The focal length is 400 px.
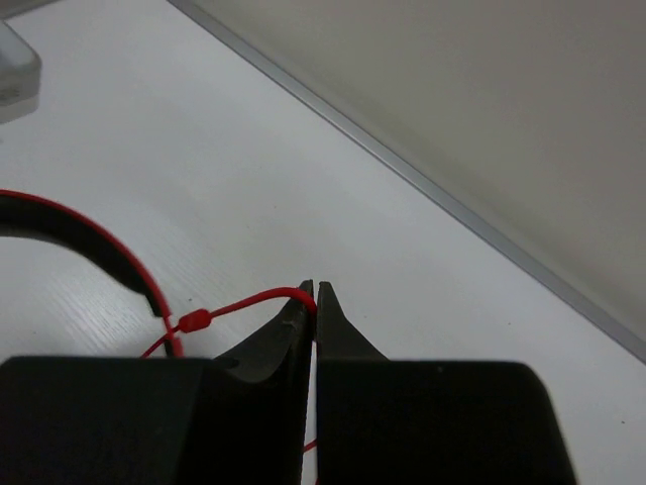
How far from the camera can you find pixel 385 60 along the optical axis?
428mm

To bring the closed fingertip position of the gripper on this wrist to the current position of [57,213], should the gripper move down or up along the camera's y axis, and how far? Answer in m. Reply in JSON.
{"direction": "up", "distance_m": 0.032}

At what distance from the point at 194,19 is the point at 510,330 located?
55.6 cm

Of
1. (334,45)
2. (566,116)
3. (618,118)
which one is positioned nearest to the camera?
(618,118)

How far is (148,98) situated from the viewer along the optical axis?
45.7 centimetres

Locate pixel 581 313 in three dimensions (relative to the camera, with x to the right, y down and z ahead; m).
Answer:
(0.282, 0.084, 0.443)

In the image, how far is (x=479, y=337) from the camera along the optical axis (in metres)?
0.405

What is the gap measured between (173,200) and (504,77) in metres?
0.339

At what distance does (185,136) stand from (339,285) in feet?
0.787

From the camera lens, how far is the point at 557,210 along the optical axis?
412mm

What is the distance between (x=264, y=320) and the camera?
36.9 cm

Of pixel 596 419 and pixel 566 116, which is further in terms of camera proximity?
pixel 596 419

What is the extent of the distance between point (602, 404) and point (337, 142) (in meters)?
0.401

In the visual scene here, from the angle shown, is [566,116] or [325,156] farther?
[325,156]

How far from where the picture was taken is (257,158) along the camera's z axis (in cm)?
45.0

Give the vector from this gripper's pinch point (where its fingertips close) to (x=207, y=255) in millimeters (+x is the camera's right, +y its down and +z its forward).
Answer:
(-116, -4, 237)

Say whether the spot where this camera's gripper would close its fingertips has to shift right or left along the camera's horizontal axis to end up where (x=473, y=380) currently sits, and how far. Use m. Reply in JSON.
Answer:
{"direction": "right", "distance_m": 0.018}

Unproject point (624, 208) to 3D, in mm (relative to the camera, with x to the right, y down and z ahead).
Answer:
(270, -29, 362)

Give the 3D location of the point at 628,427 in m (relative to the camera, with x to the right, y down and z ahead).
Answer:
(0.297, 0.189, 0.393)

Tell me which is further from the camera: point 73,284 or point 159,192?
point 159,192

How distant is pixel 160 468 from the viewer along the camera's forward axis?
29 mm

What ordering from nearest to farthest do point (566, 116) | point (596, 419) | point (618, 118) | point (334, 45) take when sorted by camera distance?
point (618, 118) < point (566, 116) < point (596, 419) < point (334, 45)

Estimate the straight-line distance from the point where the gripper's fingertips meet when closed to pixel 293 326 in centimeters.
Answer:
5.1

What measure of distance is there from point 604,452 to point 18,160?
640 millimetres

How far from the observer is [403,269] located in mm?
424

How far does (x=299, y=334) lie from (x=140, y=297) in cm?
31.0

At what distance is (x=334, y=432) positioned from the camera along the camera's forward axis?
3.0 centimetres
